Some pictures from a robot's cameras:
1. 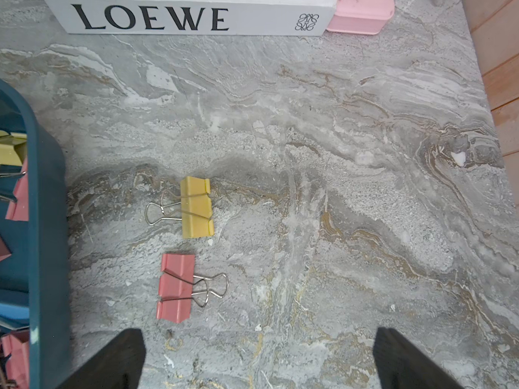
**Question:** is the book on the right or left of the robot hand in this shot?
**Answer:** Left.

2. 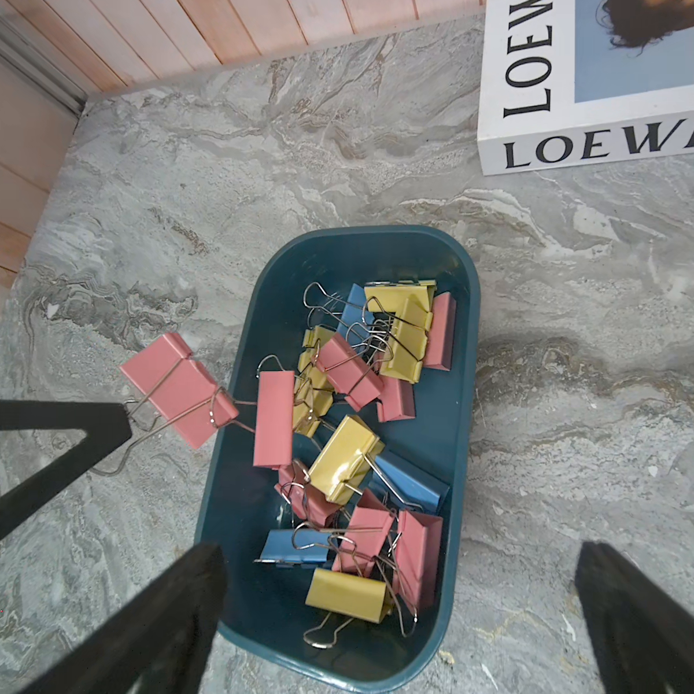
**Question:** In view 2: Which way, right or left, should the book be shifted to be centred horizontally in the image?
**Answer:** Left.

